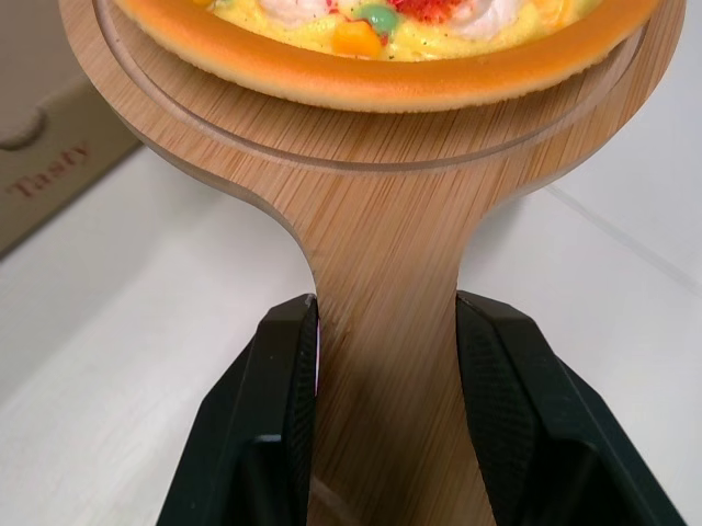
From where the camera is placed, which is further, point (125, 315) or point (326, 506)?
point (125, 315)

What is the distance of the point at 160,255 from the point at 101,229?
1.31 inches

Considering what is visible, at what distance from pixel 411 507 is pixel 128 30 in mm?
141

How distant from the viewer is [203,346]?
0.21m

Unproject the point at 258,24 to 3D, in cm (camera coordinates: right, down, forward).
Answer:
(-2.4, -6.0, 10.7)

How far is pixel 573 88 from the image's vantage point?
116 mm

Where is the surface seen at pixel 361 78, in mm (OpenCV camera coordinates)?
(2, -39, 90)

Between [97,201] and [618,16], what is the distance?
231 mm

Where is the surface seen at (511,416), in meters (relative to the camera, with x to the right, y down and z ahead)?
(0.024, 0.023, 0.065)

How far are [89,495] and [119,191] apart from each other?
0.14 meters

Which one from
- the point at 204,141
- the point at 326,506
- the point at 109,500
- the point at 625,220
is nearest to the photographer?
the point at 326,506

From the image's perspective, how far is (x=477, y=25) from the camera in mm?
118

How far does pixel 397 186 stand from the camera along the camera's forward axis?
105 millimetres

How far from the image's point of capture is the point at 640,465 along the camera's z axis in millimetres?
59

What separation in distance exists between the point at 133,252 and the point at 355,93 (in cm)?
17.1

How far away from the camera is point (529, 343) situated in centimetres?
7.0

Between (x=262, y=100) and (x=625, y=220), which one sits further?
(x=625, y=220)

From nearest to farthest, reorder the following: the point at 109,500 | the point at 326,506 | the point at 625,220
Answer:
the point at 326,506
the point at 109,500
the point at 625,220

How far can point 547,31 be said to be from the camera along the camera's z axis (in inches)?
4.80

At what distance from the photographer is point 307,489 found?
0.07 meters

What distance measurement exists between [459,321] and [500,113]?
56 millimetres

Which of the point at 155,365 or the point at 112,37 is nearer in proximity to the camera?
the point at 112,37

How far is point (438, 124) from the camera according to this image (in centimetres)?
10.8
